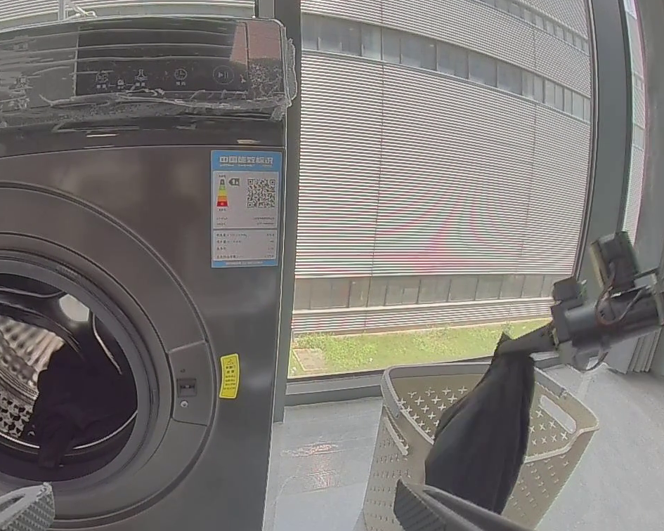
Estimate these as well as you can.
- What's the distance from my viewpoint to the spot at pixel x=481, y=81?
a: 0.422 m b: 0.595 m c: 1.186 m d: 0.840 m
- c
- Going by depth from the camera, is the spot at pixel x=487, y=322 the nearer one relative to the spot at pixel x=104, y=283?
a: No b: Yes
- a
- Work out how far the spot at pixel x=159, y=3 is from the camera's viewpoint.
a: 0.361 m b: 0.767 m c: 1.629 m d: 3.459 m
- b
- I'd like the distance from the camera to the spot at pixel x=379, y=499.
a: 0.304 m b: 0.642 m
- b
- What depth would a depth sensor at the camera report for the spot at pixel x=254, y=340?
a: 0.170 m b: 0.807 m c: 0.370 m d: 0.078 m
- c
- Under 0.43 m from the camera, the spot at pixel x=147, y=28?
a: Yes b: No
- a
